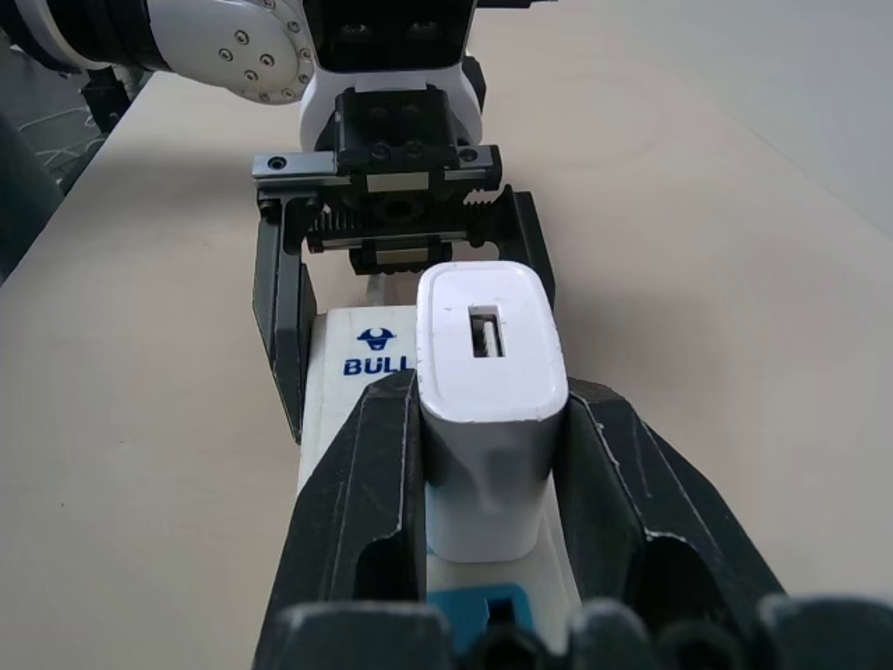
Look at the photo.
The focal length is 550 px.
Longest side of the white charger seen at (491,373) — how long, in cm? 5.8 cm
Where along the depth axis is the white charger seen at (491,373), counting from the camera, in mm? 87 mm
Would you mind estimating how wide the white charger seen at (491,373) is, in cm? 2.1 cm
